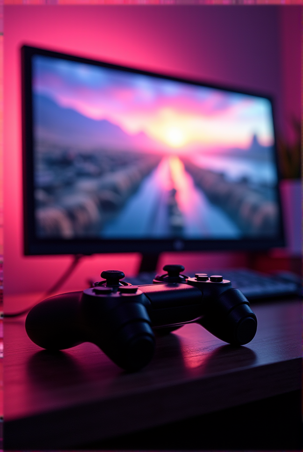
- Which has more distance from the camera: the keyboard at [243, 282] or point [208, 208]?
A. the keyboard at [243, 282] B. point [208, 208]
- B
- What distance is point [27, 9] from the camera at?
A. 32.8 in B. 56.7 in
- A
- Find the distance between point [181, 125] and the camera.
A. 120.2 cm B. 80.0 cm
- B
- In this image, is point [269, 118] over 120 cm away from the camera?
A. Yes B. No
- B
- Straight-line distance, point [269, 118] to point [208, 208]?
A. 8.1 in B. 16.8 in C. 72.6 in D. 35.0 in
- A
